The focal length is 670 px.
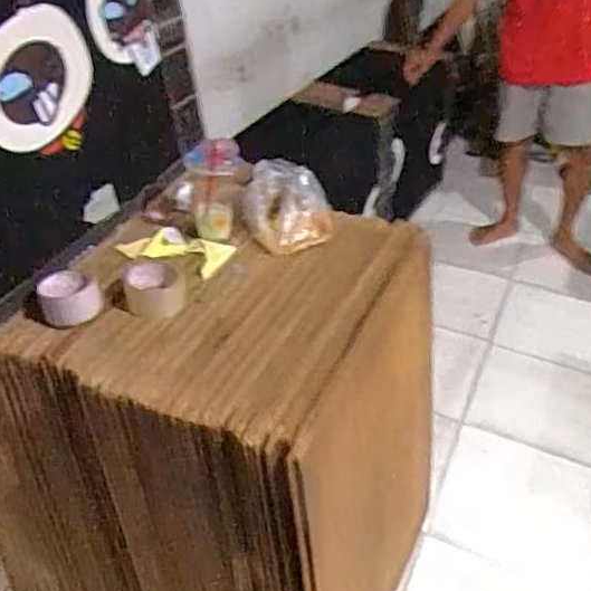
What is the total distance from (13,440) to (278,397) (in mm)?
497

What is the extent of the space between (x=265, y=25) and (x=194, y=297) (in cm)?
161.0

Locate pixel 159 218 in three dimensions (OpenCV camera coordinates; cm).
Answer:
(-26.3, -14.9, 128.9)

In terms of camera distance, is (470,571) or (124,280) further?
(470,571)

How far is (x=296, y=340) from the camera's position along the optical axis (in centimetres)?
98.4

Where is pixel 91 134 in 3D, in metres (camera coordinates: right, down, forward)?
(-0.343, -0.270, 1.119)

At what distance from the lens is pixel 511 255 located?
2790 mm

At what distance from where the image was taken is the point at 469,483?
5.939ft

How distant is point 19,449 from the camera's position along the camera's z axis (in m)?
1.11

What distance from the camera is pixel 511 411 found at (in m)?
2.02

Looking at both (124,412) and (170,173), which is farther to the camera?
(170,173)

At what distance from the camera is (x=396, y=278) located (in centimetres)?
112.0

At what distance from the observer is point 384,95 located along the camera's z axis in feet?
7.93

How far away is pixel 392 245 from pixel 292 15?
1342mm

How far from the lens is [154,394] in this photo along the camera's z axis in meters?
0.90

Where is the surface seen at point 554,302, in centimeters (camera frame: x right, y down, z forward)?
(98.3, 2.5, 251.4)

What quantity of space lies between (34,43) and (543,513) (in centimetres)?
159.6

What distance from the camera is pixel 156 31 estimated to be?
1.24 meters

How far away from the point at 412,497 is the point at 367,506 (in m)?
0.35

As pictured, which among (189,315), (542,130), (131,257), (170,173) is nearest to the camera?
(189,315)

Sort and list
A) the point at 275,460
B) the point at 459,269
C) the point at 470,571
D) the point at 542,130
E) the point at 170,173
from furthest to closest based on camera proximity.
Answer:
the point at 459,269, the point at 542,130, the point at 470,571, the point at 170,173, the point at 275,460

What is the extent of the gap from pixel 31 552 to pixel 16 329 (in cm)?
57.1

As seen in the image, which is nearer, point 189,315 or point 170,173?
point 189,315
